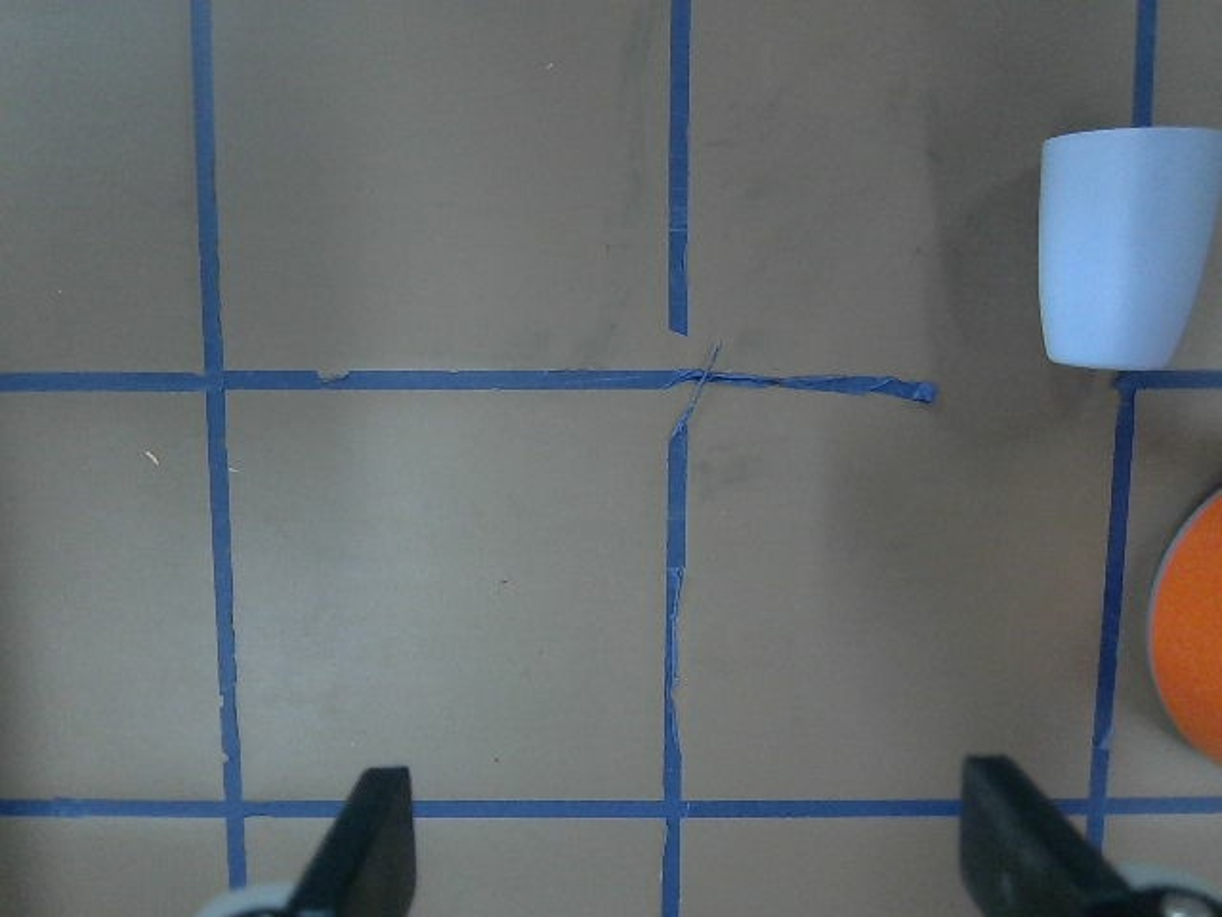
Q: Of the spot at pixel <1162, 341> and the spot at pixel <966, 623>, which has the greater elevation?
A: The spot at pixel <1162, 341>.
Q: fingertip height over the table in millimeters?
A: 318 millimeters.
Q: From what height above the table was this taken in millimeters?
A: 470 millimeters.
